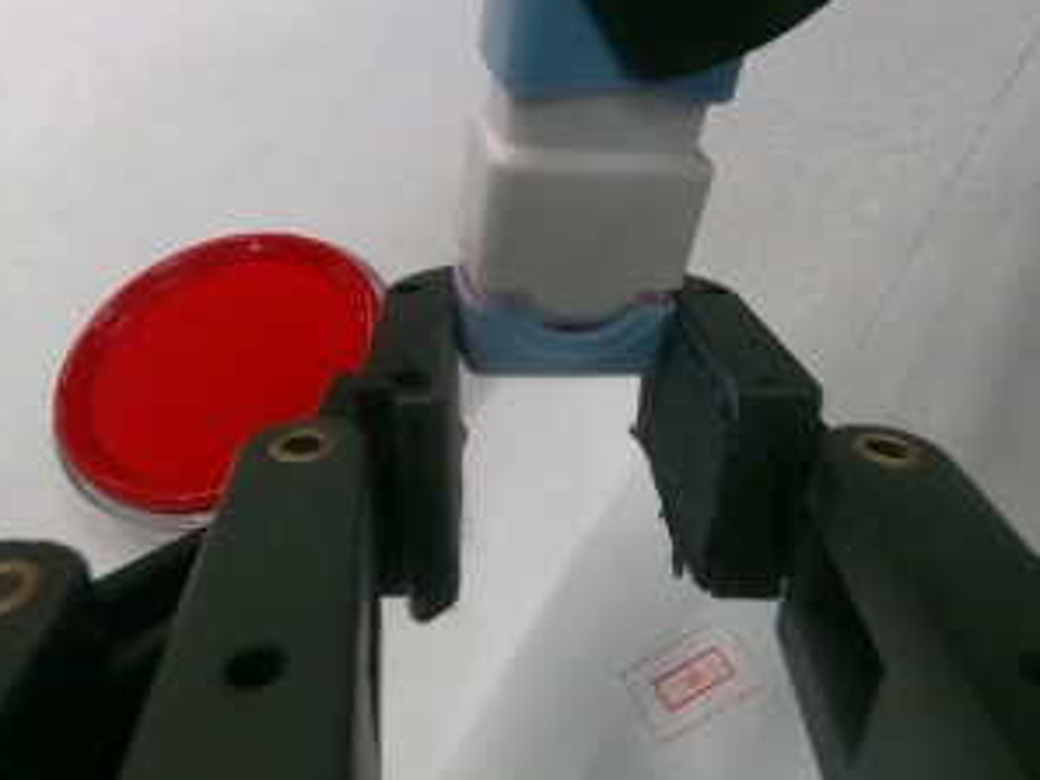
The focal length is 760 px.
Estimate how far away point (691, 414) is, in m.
0.09
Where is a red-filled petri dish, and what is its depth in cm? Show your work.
Pixel: (208, 355)
Edges: (77, 486), (326, 245)
Size in the image = √((326 - 77)² + (486 - 245)²) = 347 px
True size ≈ 7.6 cm
Distance = focal length · true size / size in the image = 760 · 7.6 / 347 = 16.6 cm
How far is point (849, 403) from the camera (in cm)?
15.9
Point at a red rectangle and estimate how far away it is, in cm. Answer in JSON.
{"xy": [705, 673], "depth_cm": 13.3}
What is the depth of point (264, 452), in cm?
7.7
